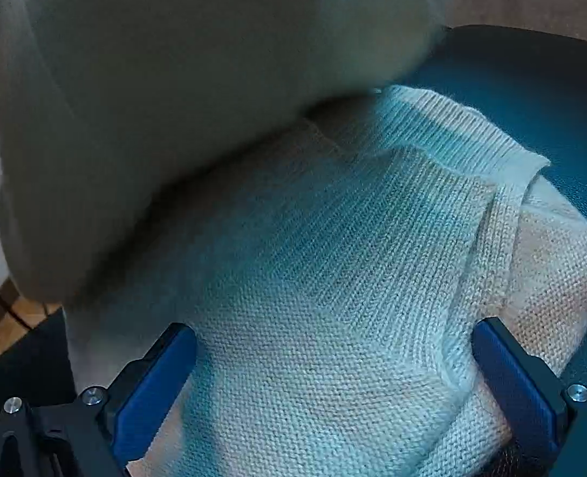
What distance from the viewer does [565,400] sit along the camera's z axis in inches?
2.14

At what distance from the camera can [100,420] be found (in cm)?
6.4

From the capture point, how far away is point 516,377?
0.233 feet

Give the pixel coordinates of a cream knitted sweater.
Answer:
[333,304]

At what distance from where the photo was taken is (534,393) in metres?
0.062

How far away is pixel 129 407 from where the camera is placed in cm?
7.1

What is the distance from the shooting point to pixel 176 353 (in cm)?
10.5

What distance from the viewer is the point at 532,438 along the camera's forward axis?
0.187 ft
